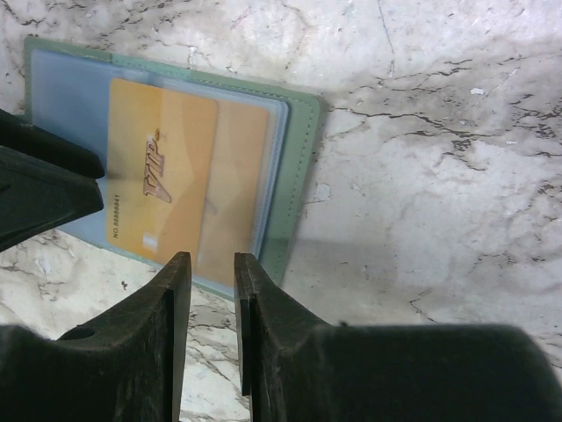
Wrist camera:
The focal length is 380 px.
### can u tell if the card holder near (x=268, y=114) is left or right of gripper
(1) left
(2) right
2

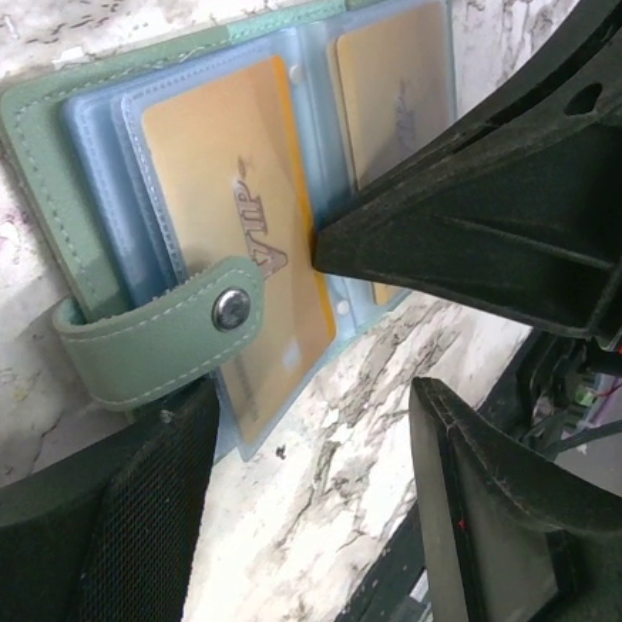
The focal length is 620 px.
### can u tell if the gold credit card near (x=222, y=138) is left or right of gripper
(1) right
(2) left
2

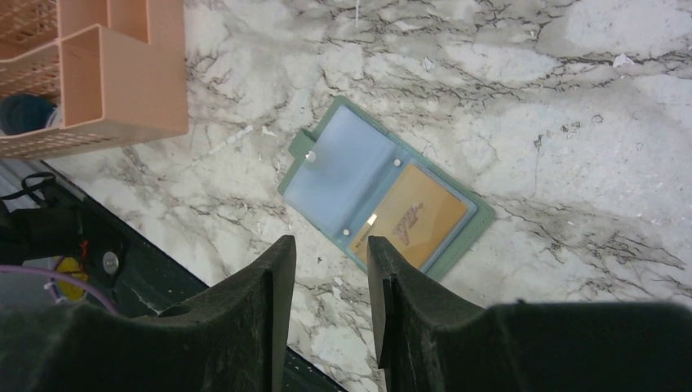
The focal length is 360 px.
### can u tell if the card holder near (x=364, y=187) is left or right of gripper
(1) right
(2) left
1

